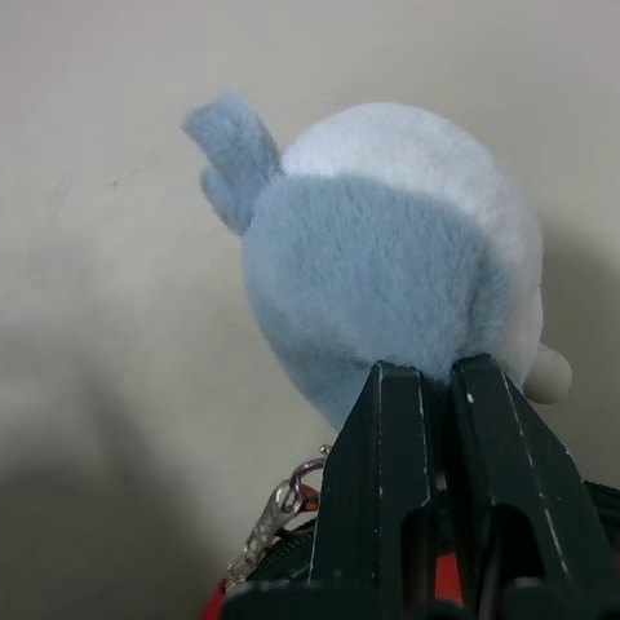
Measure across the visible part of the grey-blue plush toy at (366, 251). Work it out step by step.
Physical span ≈ 5.8 cm
Endpoints: (244, 279), (534, 215)
Apparent span = √((534 − 244)² + (279 − 215)²) = 297 px
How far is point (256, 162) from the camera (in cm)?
9.7
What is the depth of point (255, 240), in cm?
9.9
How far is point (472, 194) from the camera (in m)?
0.090
